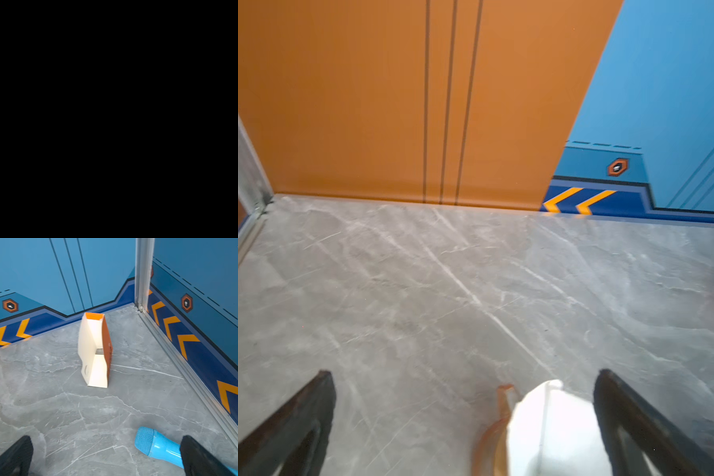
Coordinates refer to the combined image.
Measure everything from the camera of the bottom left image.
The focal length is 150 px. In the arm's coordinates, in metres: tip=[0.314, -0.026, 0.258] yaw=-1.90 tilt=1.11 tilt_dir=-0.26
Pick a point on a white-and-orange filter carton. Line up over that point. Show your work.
White-and-orange filter carton: pixel (95, 351)
Going straight down, the gripper lands at: (123, 464)
Error right in the picture: about -0.069 m
Error up in the picture: about 0.277 m
Picture right, in the arm's axes = (cos(yaw), sin(yaw)) = (cos(-1.90), sin(-1.90)) = (-0.323, -0.946)
Picture up, in the arm's axes = (-sin(yaw), cos(yaw)) = (0.946, -0.323)
Move = error right * picture right + error up * picture up = -0.069 * (-0.323, -0.946) + 0.277 * (0.946, -0.323) = (0.284, -0.024) m
New position = tip + move = (0.314, -0.026) + (0.284, -0.024) = (0.598, -0.050) m
Distance to move = sqrt(0.284^2 + (-0.024)^2) = 0.285 m
Lined up already (within 0.02 m)? 0.285 >= 0.02, so no
